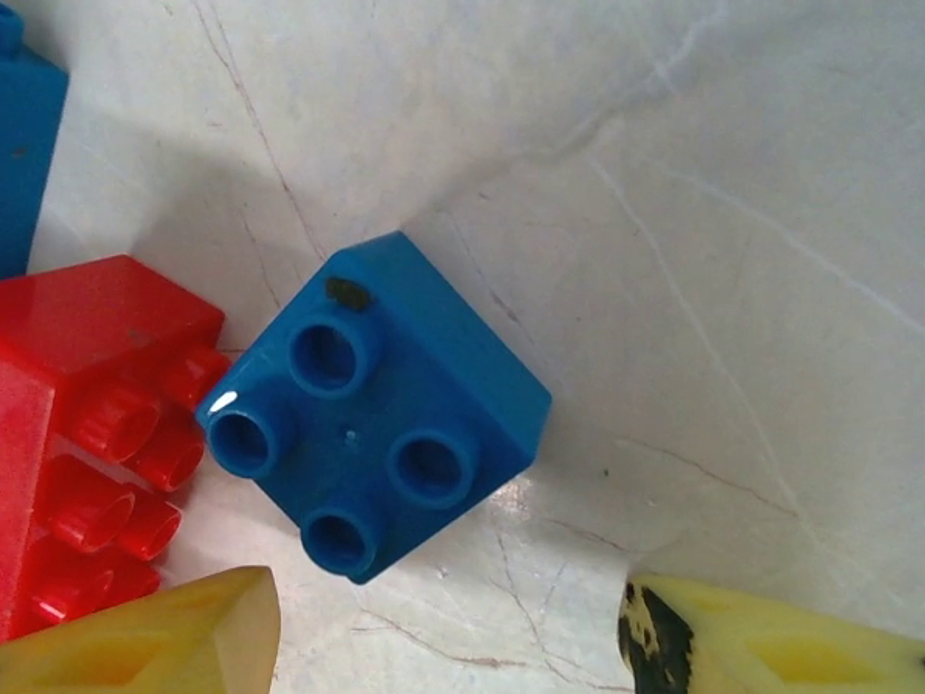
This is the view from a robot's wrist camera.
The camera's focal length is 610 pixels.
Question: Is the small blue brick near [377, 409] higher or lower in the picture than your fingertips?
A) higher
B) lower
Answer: A

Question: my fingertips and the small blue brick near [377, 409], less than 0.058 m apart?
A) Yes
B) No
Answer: A

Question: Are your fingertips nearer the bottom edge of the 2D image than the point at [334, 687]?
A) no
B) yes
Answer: A

